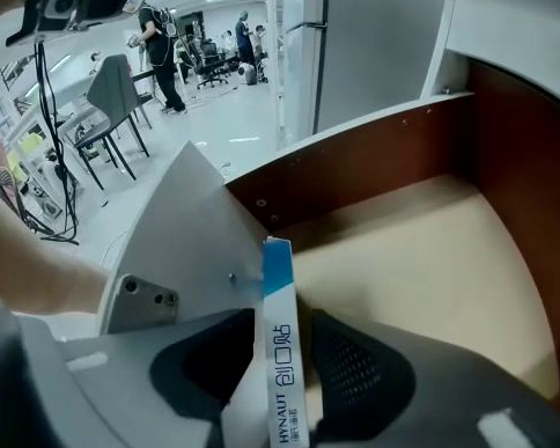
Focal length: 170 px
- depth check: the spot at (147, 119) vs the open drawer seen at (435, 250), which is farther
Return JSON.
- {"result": "spot at (147, 119)"}
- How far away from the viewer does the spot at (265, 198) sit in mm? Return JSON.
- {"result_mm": 185}
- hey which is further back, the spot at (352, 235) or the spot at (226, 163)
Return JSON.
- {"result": "spot at (226, 163)"}
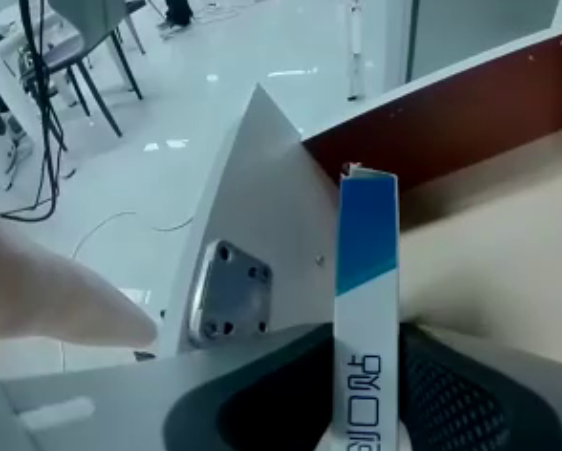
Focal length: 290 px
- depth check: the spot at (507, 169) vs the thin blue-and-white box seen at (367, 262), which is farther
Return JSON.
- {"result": "spot at (507, 169)"}
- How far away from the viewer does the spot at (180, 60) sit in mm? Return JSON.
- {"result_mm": 1720}
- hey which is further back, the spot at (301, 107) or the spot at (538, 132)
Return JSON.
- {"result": "spot at (301, 107)"}
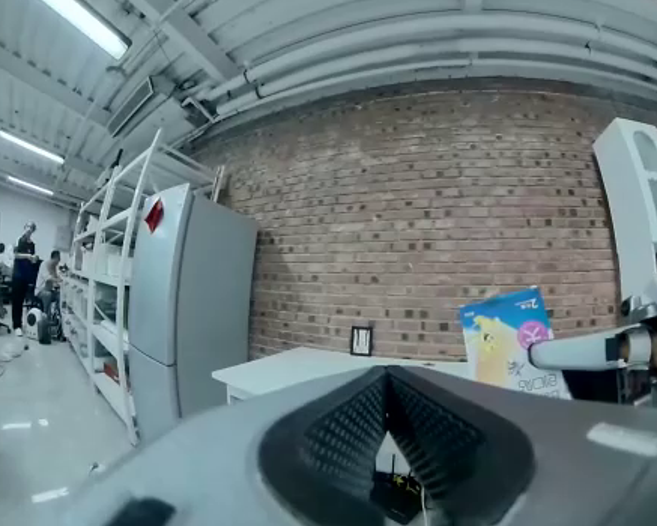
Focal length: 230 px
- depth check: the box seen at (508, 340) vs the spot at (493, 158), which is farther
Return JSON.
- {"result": "spot at (493, 158)"}
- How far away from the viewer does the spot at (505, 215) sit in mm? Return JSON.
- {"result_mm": 908}
